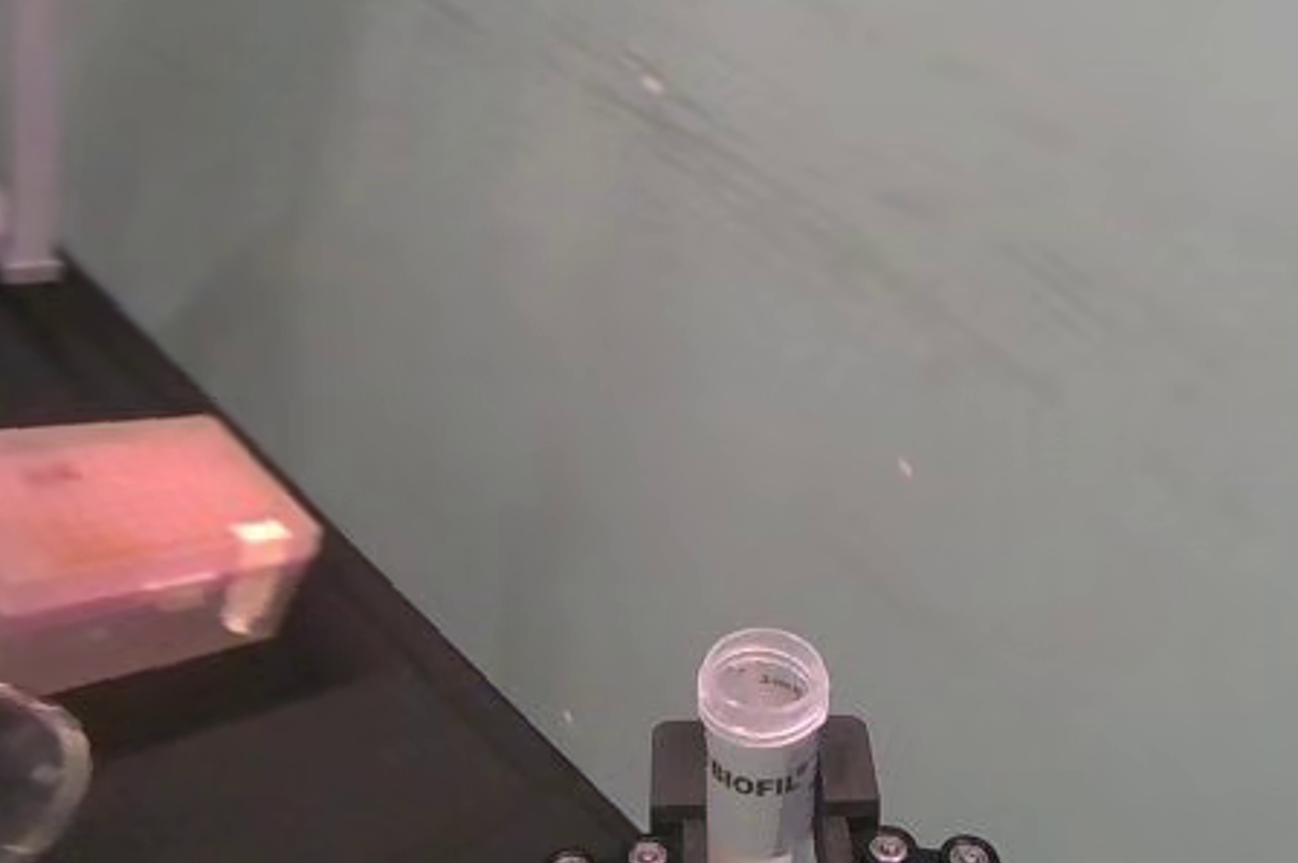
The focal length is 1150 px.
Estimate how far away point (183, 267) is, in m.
1.17
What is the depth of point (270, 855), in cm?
36.9
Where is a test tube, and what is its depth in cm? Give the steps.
Pixel: (760, 673)
Opposite edges: (708, 806), (812, 806)
Span in pixels = 812 - 708 = 104 px
Actual span ~ 1.4 cm
Depth = focal length * actual span / span in pixels = 1150 * 1.4 / 104 = 15.5 cm
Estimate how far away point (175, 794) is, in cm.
37.2
